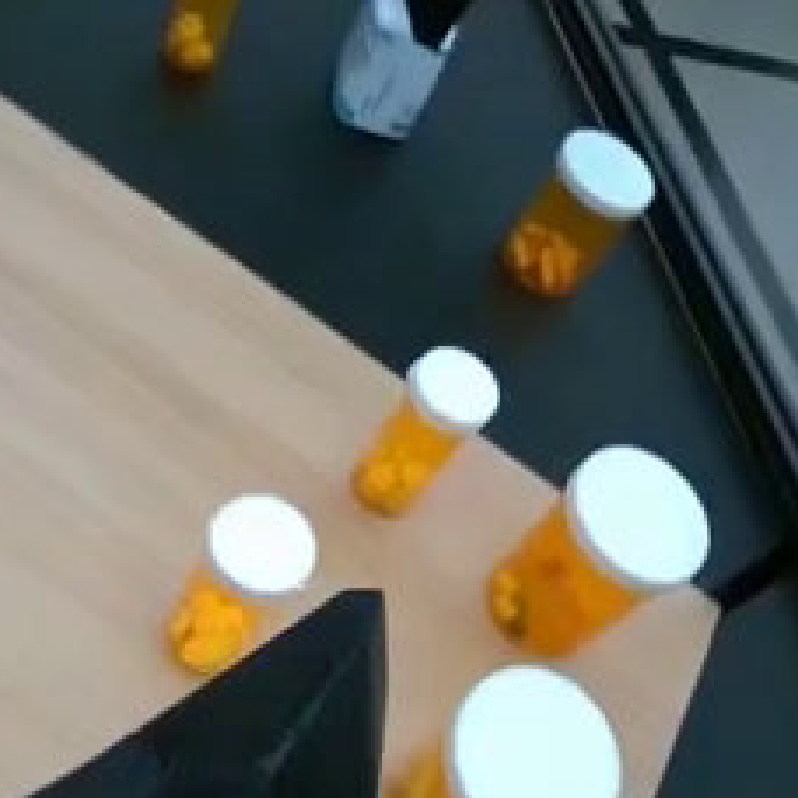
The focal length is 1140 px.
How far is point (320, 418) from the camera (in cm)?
37.8
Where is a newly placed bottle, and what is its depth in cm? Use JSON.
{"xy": [505, 792], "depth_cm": 26.2}
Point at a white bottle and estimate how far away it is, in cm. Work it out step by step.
Location: (390, 68)
Edges: (352, 33), (439, 70)
Span in pixels = √((439 − 352)² + (70 − 33)²) = 95 px
Physical span ≈ 4.2 cm
Depth = focal length × physical span ÷ span in pixels = 1140 × 4.2 ÷ 95 = 50.4 cm
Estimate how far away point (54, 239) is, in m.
0.369
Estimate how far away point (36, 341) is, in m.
0.346
